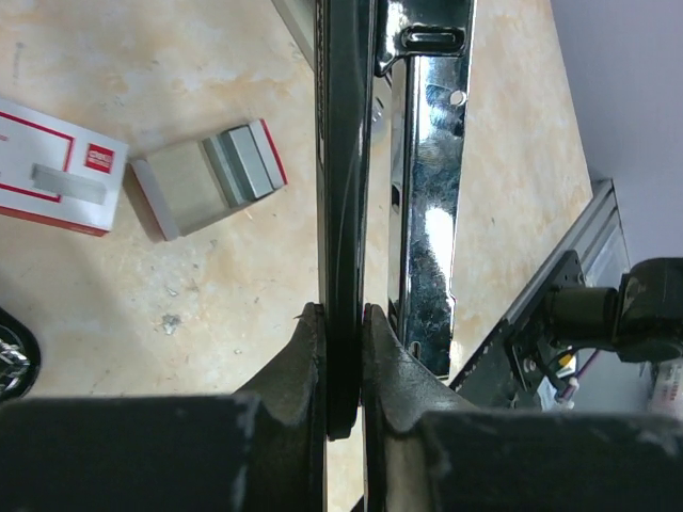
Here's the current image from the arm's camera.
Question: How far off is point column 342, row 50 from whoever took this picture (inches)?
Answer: Approximately 3.6 in.

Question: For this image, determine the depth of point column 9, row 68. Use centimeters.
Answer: Point column 9, row 68 sits about 17.6 cm away.

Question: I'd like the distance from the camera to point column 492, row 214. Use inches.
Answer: 17.0 in or so.

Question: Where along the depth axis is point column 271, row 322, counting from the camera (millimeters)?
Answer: I'd say 254 mm.

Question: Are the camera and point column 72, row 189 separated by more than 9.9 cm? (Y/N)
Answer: Y

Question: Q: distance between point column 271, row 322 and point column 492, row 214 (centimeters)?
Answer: Straight line: 26.6 cm.

